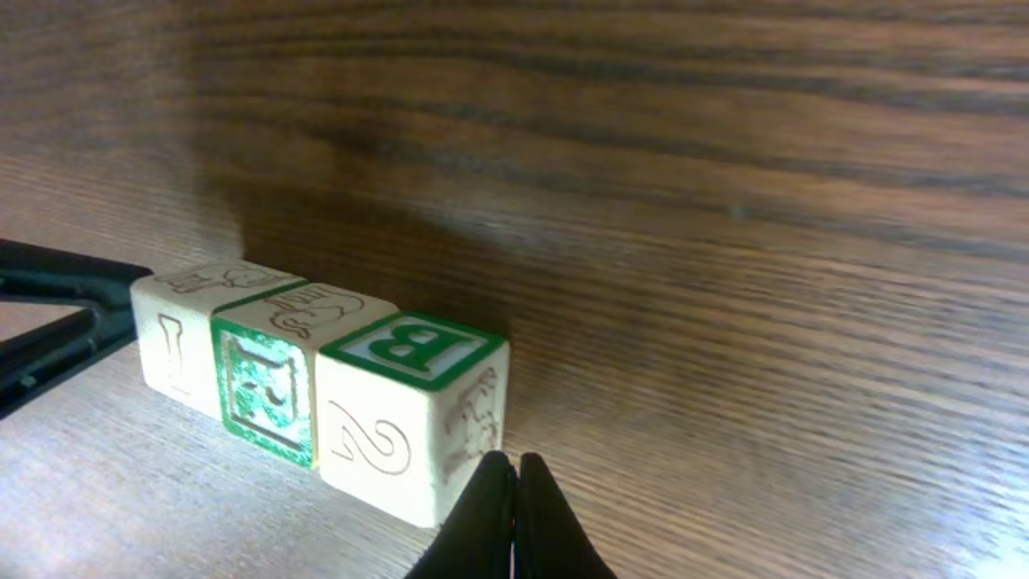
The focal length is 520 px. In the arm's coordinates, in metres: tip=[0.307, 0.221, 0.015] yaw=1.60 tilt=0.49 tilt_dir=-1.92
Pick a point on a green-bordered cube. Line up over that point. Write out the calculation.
Green-bordered cube: pixel (412, 375)
Spot straight below the gripper: (559, 418)
Offset right in the picture ≈ -0.019 m
Offset up in the picture ≈ 0.018 m
Picture right, in the arm's axes = (cos(yaw), sin(yaw)) = (cos(1.60), sin(1.60)) = (-0.029, 1.000)
Picture up, in the arm's axes = (-sin(yaw), cos(yaw)) = (-1.000, -0.029)
Move = offset right × picture right + offset up × picture up = -0.019 × (-0.029, 1.000) + 0.018 × (-1.000, -0.029) = (-0.017, -0.020) m
New position = tip + move = (0.307, 0.221) + (-0.017, -0.020) = (0.290, 0.201) m
Distance to move = √((-0.017)² + (-0.020)²) = 0.026 m
Lined up to begin with (within 0.02 m)? 0.026 ≥ 0.02, so no
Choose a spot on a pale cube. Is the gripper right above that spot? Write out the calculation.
Pale cube: pixel (177, 298)
Spot straight below the gripper: (559, 418)
Offset right in the picture ≈ -0.084 m
Offset up in the picture ≈ 0.024 m
Picture right, in the arm's axes = (cos(yaw), sin(yaw)) = (cos(1.60), sin(1.60)) = (-0.029, 1.000)
Picture up, in the arm's axes = (-sin(yaw), cos(yaw)) = (-1.000, -0.029)
Move = offset right × picture right + offset up × picture up = -0.084 × (-0.029, 1.000) + 0.024 × (-1.000, -0.029) = (-0.022, -0.085) m
New position = tip + move = (0.307, 0.221) + (-0.022, -0.085) = (0.285, 0.136) m
Distance to move = √((-0.022)² + (-0.085)²) = 0.088 m
Lined up (within 0.02 m)? 0.088 ≥ 0.02, so no
